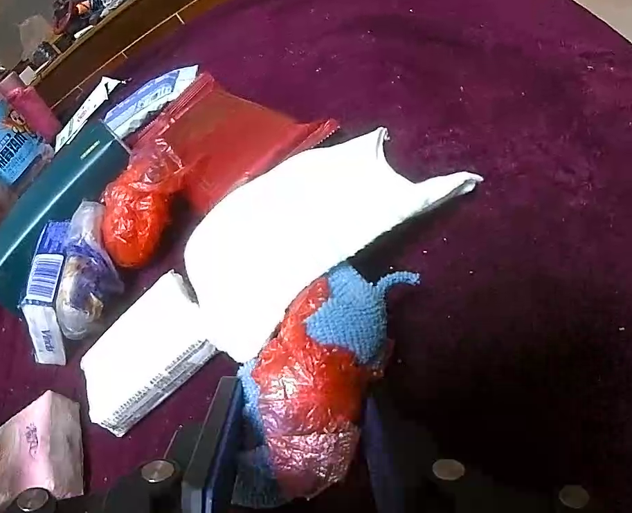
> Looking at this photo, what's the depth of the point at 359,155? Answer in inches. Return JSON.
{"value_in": 7.1}
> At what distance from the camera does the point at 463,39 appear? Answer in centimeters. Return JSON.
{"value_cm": 22.3}
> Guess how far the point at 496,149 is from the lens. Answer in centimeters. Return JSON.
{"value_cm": 16.2}
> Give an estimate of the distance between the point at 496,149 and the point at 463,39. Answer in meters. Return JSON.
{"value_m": 0.107}
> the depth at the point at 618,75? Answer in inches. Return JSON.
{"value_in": 5.9}
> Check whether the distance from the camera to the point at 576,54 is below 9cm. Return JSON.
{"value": false}
